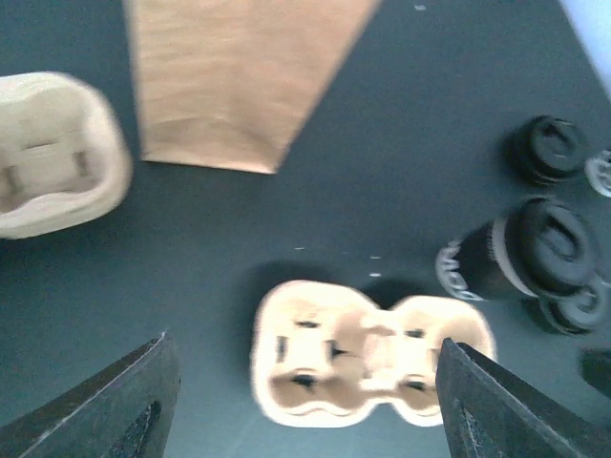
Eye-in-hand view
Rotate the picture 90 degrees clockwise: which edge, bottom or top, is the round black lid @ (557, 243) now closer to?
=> bottom
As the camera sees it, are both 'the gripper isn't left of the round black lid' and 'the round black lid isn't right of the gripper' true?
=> no
